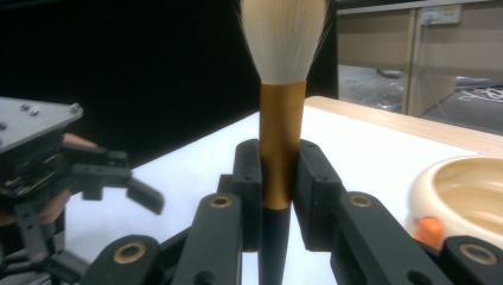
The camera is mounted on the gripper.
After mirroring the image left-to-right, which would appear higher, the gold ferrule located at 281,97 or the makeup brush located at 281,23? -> The makeup brush.
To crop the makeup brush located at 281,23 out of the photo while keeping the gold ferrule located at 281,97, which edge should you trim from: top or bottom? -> Top.
